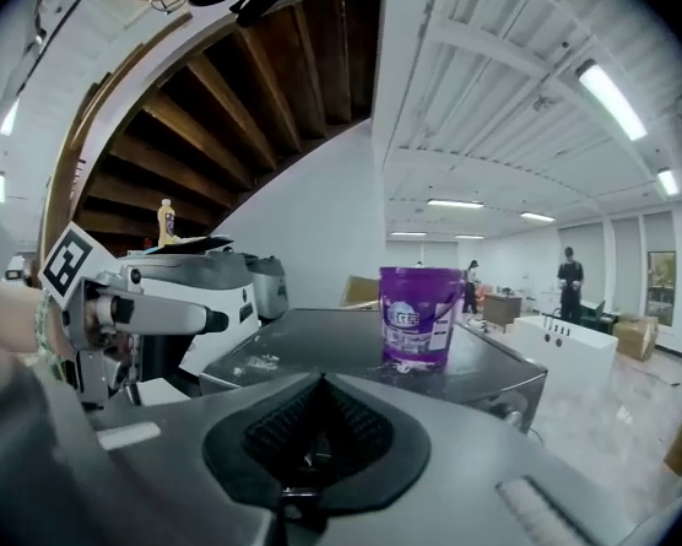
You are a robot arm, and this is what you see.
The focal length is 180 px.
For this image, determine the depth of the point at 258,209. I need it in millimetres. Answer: 1591
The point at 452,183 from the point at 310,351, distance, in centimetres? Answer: 378.1
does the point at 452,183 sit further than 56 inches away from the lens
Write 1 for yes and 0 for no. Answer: 1
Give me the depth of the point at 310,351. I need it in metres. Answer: 0.357
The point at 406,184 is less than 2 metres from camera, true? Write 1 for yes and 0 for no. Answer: 0
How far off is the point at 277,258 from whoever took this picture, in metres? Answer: 1.614
